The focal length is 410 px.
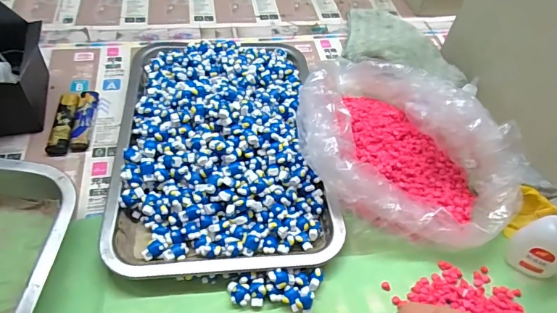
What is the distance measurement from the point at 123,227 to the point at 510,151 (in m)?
0.359

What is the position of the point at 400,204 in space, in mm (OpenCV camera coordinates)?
(112, 44, 370)

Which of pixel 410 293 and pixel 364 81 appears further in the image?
pixel 364 81

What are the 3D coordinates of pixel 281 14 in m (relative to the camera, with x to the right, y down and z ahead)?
(0.005, -0.215, 0.614)

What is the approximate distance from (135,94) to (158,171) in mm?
129

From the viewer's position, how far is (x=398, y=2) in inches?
26.27

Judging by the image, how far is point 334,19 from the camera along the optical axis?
0.613m

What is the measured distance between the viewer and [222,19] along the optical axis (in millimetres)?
592

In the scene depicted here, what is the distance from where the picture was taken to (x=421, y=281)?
35.9cm

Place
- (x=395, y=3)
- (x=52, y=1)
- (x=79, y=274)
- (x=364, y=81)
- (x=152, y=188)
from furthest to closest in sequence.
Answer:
(x=395, y=3) > (x=52, y=1) > (x=364, y=81) > (x=152, y=188) > (x=79, y=274)

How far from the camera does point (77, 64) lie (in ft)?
1.649

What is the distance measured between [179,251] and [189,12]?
38.4 cm

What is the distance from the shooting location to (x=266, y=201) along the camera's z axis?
0.374m

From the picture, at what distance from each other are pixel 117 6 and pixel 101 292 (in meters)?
0.426

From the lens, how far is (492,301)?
13.83 inches

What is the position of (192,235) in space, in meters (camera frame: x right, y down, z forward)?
(-0.074, 0.068, 0.351)

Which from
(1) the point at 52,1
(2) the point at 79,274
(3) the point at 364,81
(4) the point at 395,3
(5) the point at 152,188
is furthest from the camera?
(4) the point at 395,3

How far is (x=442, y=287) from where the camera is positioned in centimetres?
35.1

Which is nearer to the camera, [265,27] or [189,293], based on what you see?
[189,293]

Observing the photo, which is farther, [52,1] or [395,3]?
[395,3]

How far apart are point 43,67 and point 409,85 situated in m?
0.422

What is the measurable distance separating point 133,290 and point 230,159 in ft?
0.458

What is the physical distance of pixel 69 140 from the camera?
41.8cm
